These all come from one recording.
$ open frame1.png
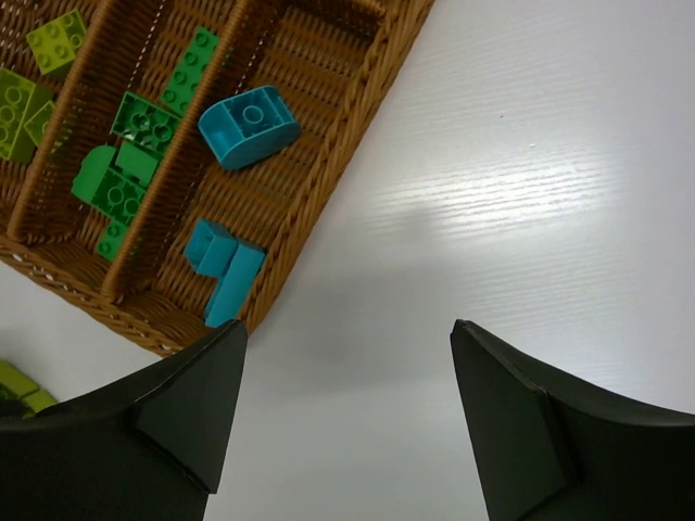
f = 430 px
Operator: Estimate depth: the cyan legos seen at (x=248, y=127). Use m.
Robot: 0.283
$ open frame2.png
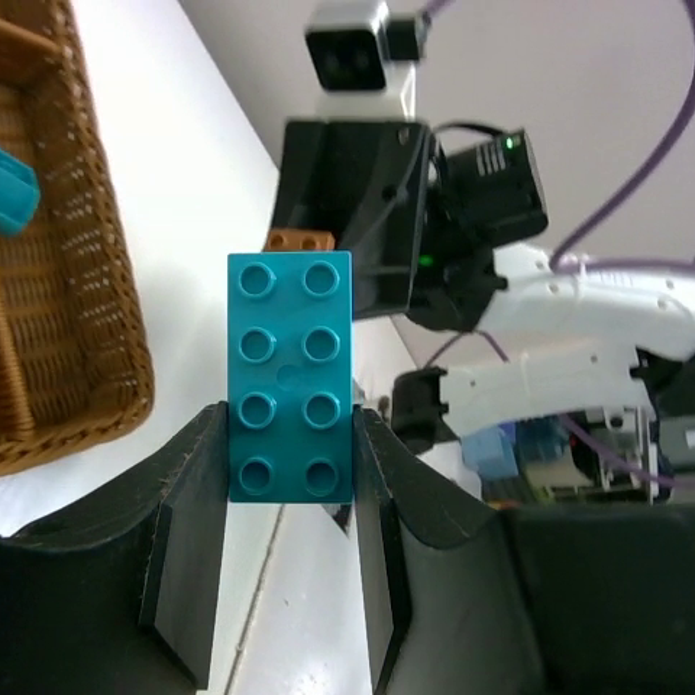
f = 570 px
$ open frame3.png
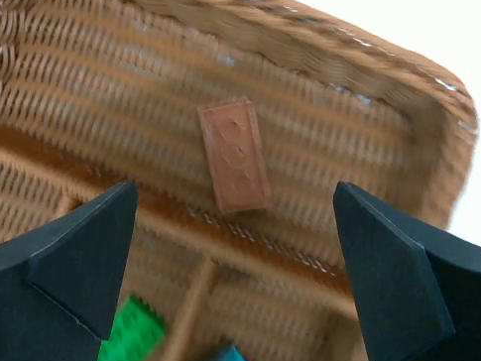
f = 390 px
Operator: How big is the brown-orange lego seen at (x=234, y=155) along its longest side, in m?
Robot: 0.067
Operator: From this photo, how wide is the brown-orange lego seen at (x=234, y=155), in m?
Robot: 0.033
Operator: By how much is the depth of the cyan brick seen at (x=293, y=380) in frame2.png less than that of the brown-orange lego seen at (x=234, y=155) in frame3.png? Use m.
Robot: 0.098
